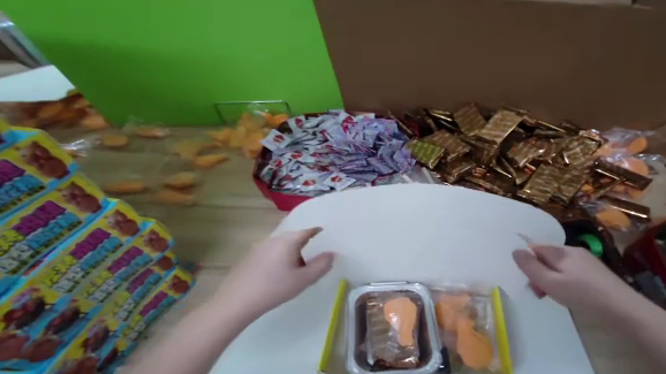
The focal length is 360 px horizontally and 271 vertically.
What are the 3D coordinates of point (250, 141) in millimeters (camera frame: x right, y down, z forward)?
(-150, -114, 763)

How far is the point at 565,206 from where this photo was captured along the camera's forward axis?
0.555 metres

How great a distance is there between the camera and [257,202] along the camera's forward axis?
74.8cm

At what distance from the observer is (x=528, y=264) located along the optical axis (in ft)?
0.971

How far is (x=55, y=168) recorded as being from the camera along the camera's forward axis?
36.2 centimetres

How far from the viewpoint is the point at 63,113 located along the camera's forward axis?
0.913m

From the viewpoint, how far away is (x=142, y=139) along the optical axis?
0.856 metres

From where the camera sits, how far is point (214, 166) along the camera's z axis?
0.764m

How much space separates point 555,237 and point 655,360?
0.137 m

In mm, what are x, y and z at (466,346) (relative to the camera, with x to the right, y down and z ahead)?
(143, 230, 361)

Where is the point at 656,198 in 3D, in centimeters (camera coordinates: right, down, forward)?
(58.6, 2.5, 55.8)

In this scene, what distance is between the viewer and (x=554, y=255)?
0.285 meters

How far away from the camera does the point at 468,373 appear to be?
13.83 inches

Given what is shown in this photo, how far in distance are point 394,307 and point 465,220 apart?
158 mm
